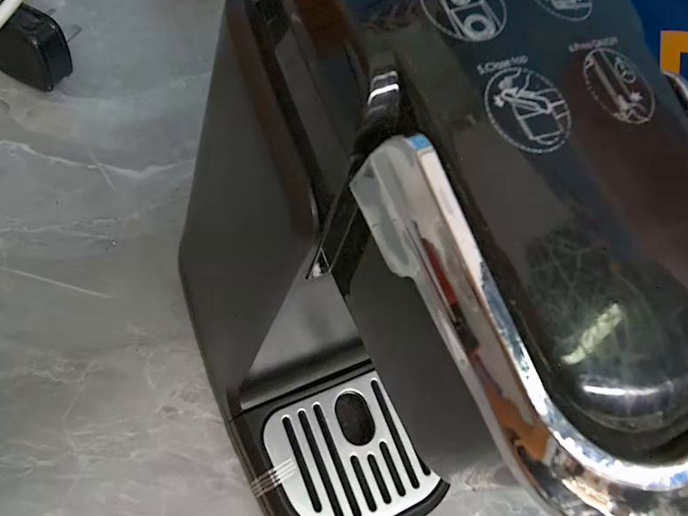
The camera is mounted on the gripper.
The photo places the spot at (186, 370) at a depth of 33.2 cm.
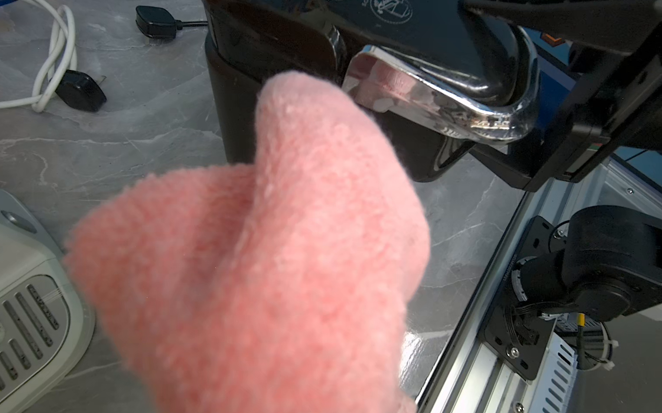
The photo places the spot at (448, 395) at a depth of 31.4 cm.
